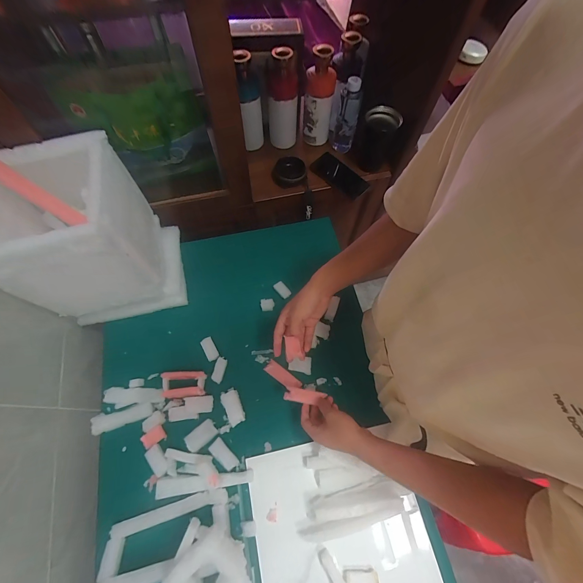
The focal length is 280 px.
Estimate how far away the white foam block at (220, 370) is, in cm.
61.3
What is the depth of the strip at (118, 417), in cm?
57.9
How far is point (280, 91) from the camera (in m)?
0.679
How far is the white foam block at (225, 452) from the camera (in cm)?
54.7
